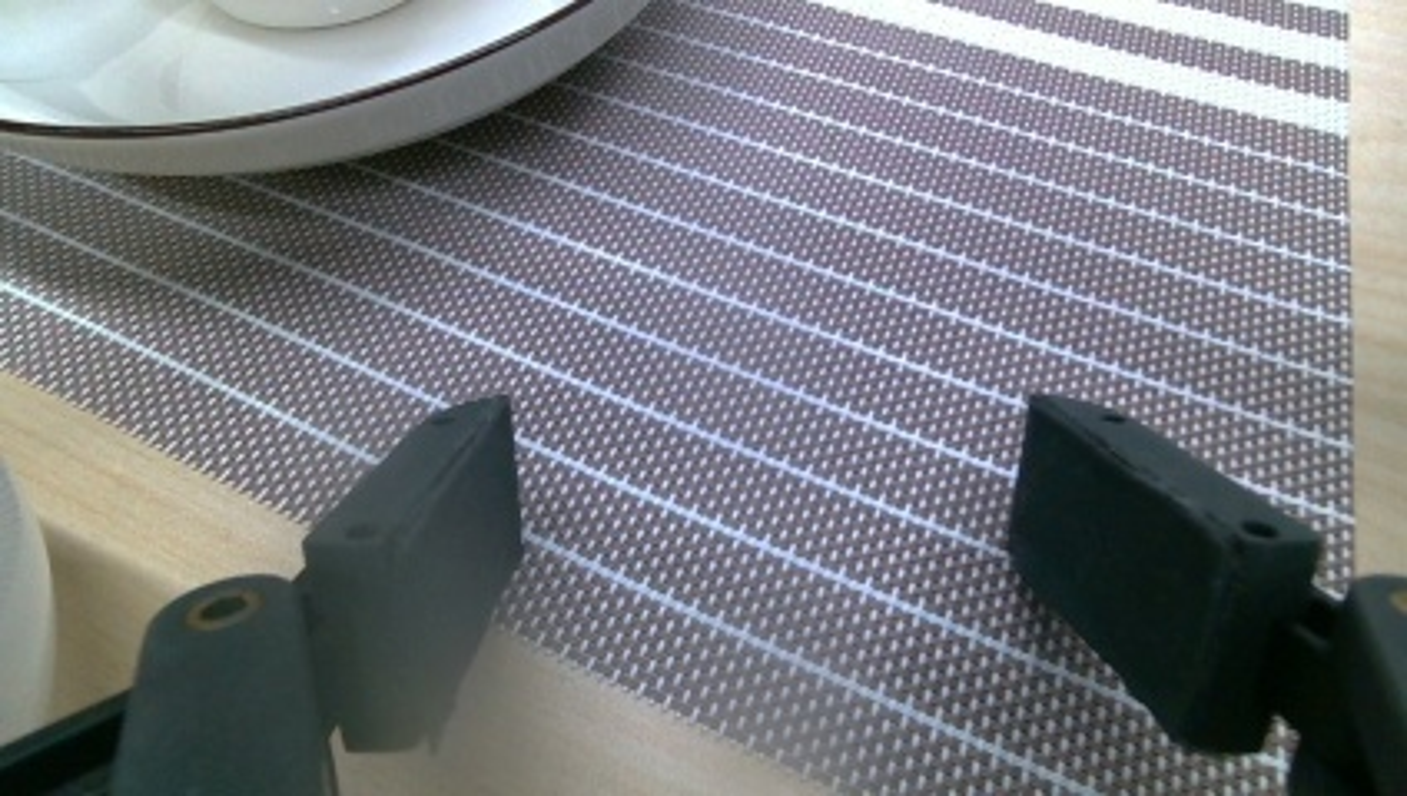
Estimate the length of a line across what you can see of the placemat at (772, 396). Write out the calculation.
Physical size ≈ 21.1 cm
Edge pixels: (64, 396), (1348, 396)
Size in pixels = 1348 - 64 = 1284 px
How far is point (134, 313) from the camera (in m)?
0.127
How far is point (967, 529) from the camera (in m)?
0.106
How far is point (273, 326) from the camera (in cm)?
12.5
